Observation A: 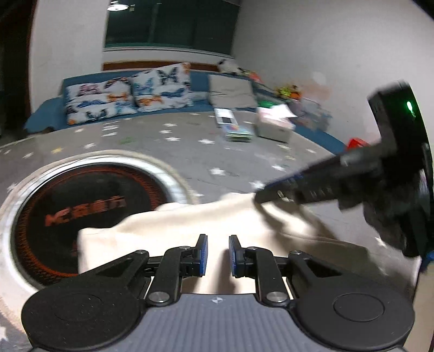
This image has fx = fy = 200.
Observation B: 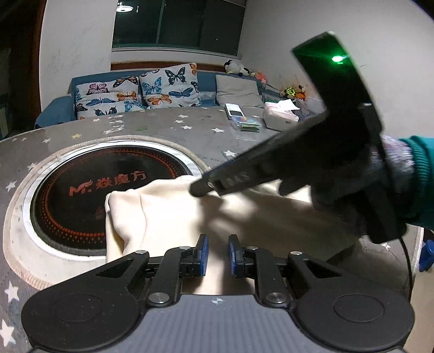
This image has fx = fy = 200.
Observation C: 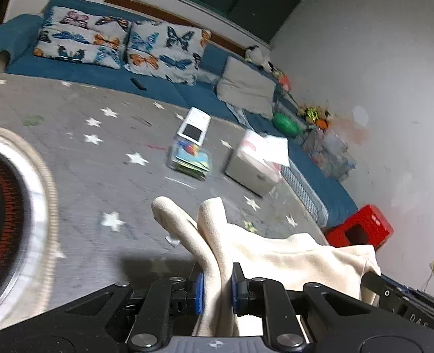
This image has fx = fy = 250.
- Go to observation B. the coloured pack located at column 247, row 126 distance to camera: 0.47 m.
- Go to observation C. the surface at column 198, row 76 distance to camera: 2.01 m.
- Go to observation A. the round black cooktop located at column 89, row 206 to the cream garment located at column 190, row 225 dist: 0.14 m.
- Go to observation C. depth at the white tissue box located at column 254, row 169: 0.42 m.
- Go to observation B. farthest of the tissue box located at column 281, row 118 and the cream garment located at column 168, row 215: The tissue box.
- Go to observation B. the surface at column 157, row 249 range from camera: 0.15 m.
